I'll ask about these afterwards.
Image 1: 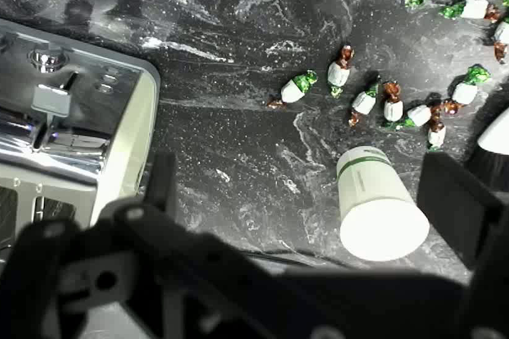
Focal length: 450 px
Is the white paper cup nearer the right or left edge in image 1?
right
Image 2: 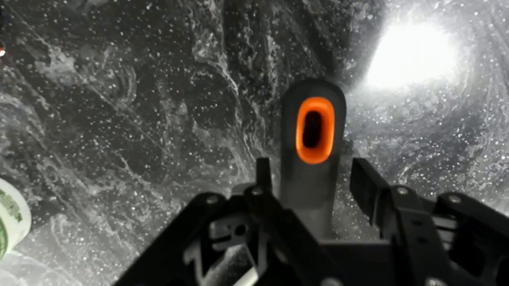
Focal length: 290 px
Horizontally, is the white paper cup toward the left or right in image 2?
left
